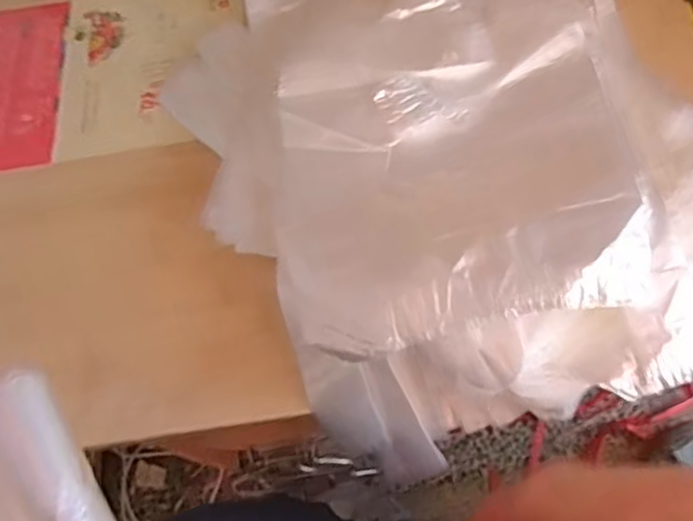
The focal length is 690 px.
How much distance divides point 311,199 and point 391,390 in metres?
0.139

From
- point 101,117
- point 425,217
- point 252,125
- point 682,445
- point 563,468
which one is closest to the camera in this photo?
point 563,468

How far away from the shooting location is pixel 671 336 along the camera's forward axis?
40.1 cm

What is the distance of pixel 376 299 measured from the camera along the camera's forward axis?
420 millimetres

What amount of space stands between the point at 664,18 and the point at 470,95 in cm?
22.8

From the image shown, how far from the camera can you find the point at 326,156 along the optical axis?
49.1 cm

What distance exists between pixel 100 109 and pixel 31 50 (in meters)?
0.099

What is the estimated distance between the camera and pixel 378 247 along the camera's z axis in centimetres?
42.7

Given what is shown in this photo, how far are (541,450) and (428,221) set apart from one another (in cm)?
49.9

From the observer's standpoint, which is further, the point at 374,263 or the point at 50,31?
the point at 50,31

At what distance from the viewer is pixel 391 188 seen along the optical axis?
467 mm

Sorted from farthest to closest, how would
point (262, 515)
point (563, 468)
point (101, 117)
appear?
point (101, 117) → point (262, 515) → point (563, 468)

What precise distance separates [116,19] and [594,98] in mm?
447

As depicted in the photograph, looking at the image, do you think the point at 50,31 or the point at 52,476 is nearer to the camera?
the point at 52,476

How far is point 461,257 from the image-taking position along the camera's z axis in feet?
1.336

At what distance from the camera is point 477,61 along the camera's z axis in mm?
480

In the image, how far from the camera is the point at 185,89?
60.5 centimetres

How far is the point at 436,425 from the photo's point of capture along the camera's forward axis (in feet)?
1.539

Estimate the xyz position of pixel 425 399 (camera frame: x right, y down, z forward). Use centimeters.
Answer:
(5.5, 9.1, 46.6)

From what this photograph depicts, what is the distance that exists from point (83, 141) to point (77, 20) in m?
0.134

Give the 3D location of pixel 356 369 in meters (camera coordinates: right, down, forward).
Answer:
(0.010, 0.070, 0.467)

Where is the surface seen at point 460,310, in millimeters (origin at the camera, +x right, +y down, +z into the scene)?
(68, 29, 404)

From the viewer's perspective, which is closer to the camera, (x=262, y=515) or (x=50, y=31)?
(x=262, y=515)
